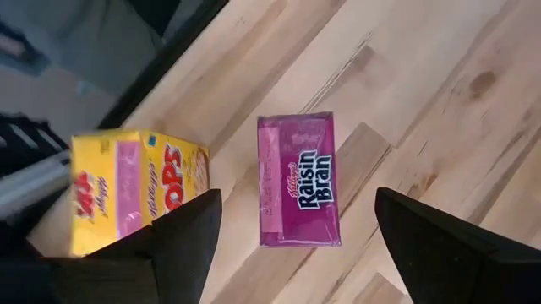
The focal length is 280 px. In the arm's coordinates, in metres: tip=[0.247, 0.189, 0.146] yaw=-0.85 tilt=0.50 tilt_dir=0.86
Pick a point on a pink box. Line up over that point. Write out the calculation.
Pink box: at (297, 179)
Spot straight below the gripper: (301, 197)
Error right in the image: about -0.002 m
Error up in the image: about 0.010 m
Image right, in the arm's axes = (cos(yaw), sin(yaw)) = (cos(-0.85), sin(-0.85)) = (0.660, -0.751)
Image up, in the arm's axes = (-sin(yaw), cos(yaw)) = (0.751, 0.660)
Move = error right * image right + error up * image up = -0.002 * (0.660, -0.751) + 0.010 * (0.751, 0.660) = (0.006, 0.008) m
Target = tip + move = (0.247, 0.189) + (0.006, 0.008) = (0.253, 0.197) m
Distance to move = sqrt(0.006^2 + 0.008^2) = 0.010 m
Already lined up (within 0.02 m)? 0.010 < 0.02, so yes
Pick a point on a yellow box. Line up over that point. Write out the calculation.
Yellow box: at (139, 190)
Spot straight below the gripper: (301, 197)
Error right in the image: about -0.090 m
Error up in the image: about 0.003 m
Image right, in the arm's axes = (cos(yaw), sin(yaw)) = (cos(-0.85), sin(-0.85)) = (0.660, -0.751)
Image up, in the arm's axes = (-sin(yaw), cos(yaw)) = (0.751, 0.660)
Move = error right * image right + error up * image up = -0.090 * (0.660, -0.751) + 0.003 * (0.751, 0.660) = (-0.057, 0.070) m
Target = tip + move = (0.247, 0.189) + (-0.057, 0.070) = (0.190, 0.259) m
Distance to move = sqrt((-0.057)^2 + 0.070^2) = 0.090 m
Already lined up (within 0.02 m)? 0.090 >= 0.02, so no
